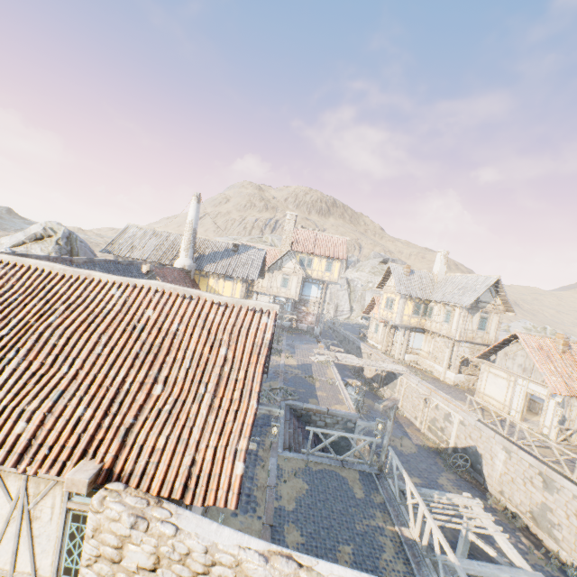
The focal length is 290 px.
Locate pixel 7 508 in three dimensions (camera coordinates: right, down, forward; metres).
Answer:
(-4.75, 3.71, 4.88)

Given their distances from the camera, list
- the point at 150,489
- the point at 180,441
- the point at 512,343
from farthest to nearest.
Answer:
the point at 512,343 > the point at 180,441 > the point at 150,489

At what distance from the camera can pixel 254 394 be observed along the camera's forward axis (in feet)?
19.9

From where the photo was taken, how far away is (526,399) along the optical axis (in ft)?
62.7

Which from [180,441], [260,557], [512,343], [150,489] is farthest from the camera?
[512,343]

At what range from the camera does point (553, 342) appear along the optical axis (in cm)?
1969

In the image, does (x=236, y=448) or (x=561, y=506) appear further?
(x=561, y=506)

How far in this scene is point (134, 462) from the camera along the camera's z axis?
4.99m

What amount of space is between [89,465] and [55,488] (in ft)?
2.30

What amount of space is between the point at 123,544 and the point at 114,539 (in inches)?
6.9

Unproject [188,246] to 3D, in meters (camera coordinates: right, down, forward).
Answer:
(-8.30, -3.49, 24.03)

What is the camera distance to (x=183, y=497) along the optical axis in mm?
4793

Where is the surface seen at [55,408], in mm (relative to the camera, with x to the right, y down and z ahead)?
(-4389, 2267, 5434)

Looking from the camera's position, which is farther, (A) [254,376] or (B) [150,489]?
(A) [254,376]

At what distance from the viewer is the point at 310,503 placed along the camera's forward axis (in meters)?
9.04

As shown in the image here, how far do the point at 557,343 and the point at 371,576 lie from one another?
2294 centimetres

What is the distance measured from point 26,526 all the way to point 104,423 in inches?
73.5

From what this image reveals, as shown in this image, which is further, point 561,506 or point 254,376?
point 561,506

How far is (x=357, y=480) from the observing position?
1055cm

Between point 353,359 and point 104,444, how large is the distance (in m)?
23.8

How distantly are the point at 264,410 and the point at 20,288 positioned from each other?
700 cm

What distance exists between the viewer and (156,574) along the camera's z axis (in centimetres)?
421

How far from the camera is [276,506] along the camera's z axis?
28.5 ft
